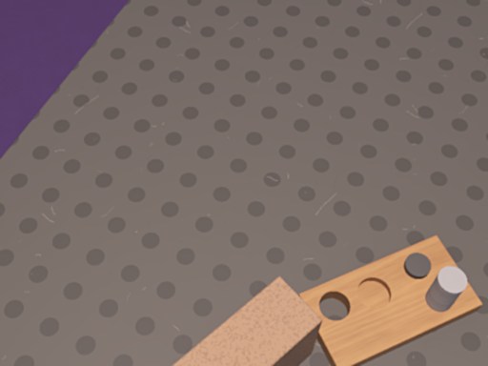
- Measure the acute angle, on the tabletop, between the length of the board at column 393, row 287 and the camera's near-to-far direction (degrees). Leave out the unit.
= 64
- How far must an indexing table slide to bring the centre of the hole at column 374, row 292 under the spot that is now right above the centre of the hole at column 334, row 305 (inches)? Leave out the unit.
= 1.4
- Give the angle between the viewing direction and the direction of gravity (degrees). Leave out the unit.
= 32
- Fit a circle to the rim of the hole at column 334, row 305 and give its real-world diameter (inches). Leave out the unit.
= 1.0
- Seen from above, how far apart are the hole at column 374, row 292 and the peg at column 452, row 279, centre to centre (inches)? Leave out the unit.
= 2.1
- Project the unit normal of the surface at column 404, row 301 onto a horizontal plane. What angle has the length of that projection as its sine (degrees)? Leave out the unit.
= 0
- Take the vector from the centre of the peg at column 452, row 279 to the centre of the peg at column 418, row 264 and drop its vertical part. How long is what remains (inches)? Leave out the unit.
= 1.3
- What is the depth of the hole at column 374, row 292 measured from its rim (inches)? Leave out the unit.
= 0.3
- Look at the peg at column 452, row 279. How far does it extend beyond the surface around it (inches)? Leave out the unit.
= 1.6
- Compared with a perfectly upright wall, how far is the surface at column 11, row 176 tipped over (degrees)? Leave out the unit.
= 90
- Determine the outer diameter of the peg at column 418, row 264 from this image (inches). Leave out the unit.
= 0.9
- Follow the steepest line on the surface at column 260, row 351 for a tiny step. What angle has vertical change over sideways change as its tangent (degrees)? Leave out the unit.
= 0
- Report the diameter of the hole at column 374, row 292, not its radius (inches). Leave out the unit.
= 1.1
